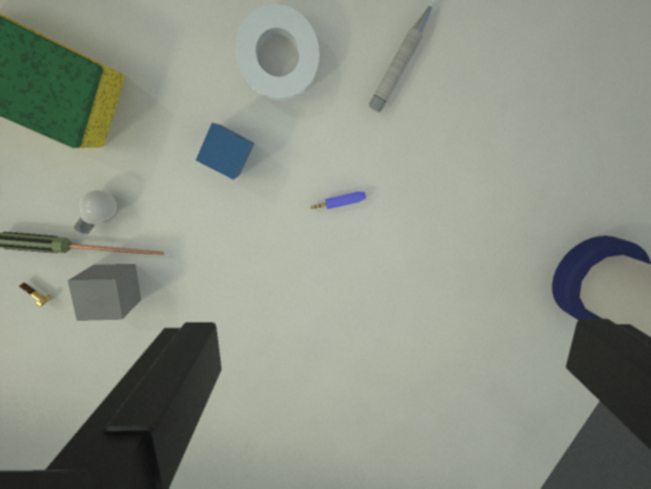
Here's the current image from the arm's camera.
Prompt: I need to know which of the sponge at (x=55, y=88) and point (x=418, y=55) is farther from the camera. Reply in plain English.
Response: It's point (x=418, y=55).

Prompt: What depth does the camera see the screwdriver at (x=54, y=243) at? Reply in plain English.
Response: That's 27.8 cm.

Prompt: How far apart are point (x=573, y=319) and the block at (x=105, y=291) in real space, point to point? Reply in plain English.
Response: ~45.3 cm

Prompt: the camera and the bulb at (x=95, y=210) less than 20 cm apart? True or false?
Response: false

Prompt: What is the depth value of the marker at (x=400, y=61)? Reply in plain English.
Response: It's roughly 26.2 cm from the lens.

